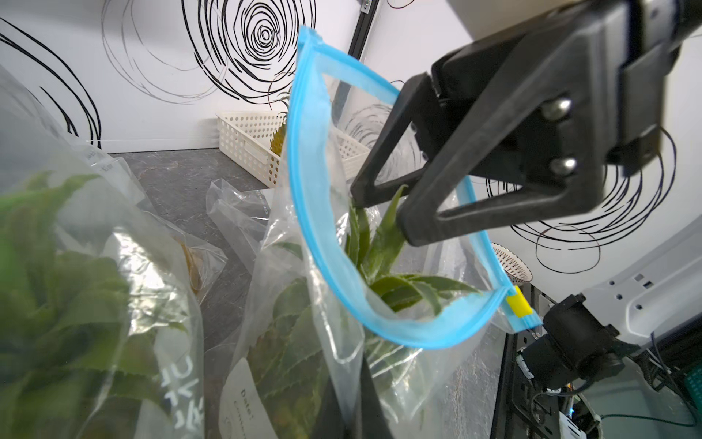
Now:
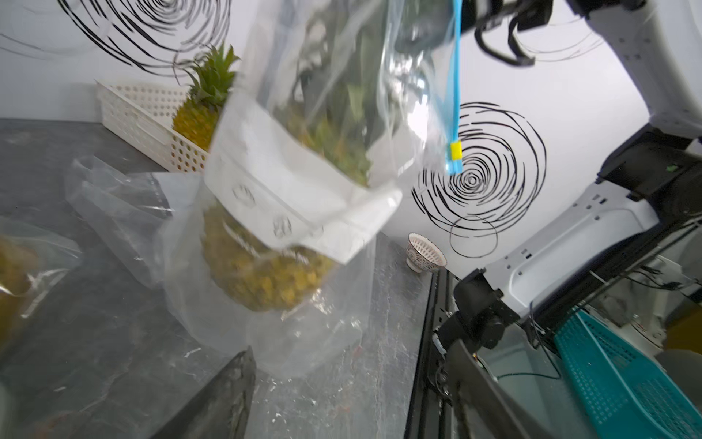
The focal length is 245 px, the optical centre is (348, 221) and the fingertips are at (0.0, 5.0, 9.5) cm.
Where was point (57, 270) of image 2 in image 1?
[214, 272]
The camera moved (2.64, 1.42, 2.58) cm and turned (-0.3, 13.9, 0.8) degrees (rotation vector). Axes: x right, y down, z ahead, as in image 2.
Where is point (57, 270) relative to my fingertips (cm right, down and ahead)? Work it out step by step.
Match in image 1: (214, 272)
Lens distortion: small
Without the rotation = (214, 272) rotated by (0.3, -13.9, -0.8) degrees = (124, 283)
Parallax in x = 124 - 57 = 67 px
Pixels from centre = 124 - 348 = -224 px
Depth = (focal length * move right - pixels from centre * move ahead) / parallax = (245 * 2.64 - (-224) * 2.58) / 67 = (646.8 - (-577.92)) / 67 = 1224.72 / 67 = 18.3 cm
Right of the camera ~ -21.8 cm
Down from the camera ~ 3.4 cm
Offset = (right, down, depth) - fingertips = (-21.8, 3.4, 18.3) - (0.0, 5.0, 9.5) = (-21.8, -1.6, 8.8) cm
If I closed now, would that point be between the fingertips? no
